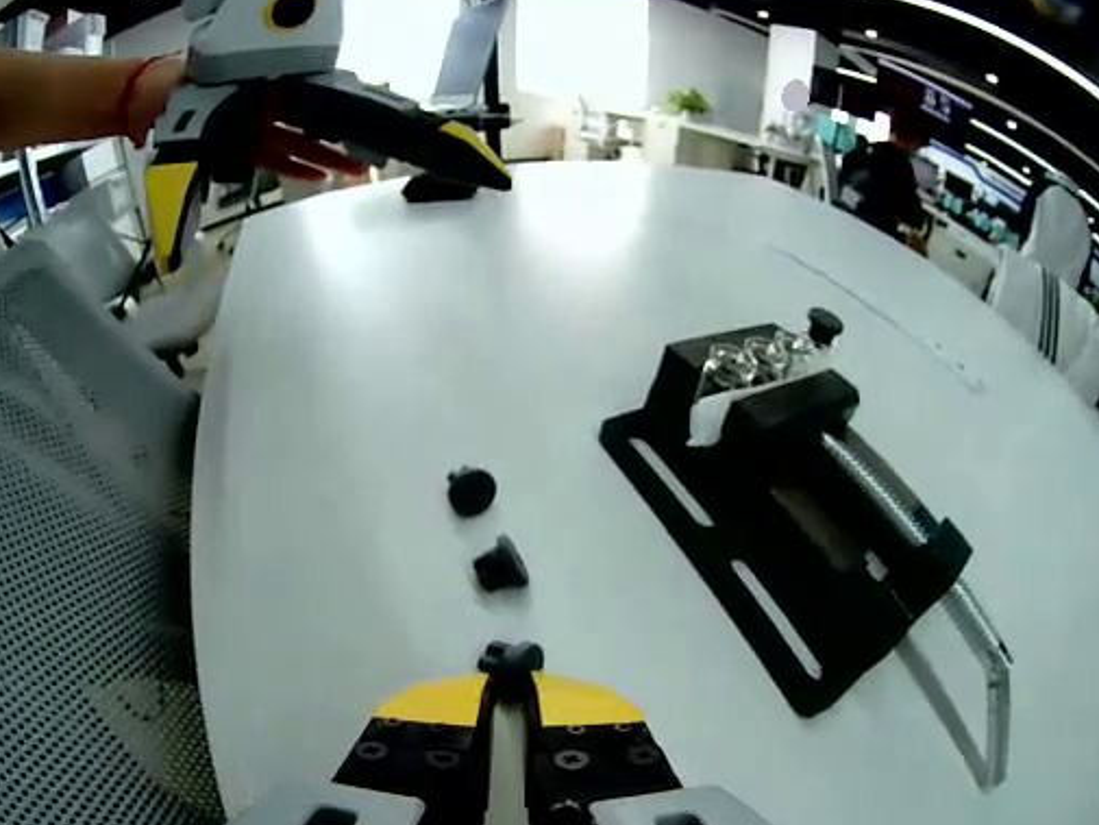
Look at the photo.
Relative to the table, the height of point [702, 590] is 0.0 cm.
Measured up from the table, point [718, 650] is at 0.0 cm.
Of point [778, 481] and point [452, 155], point [452, 155] is higher.
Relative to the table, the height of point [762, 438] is 4.2 cm.
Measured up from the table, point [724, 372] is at 4.9 cm.
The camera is 14.3 cm above the table.
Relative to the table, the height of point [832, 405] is 4.4 cm.
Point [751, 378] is 5.0 cm above the table.
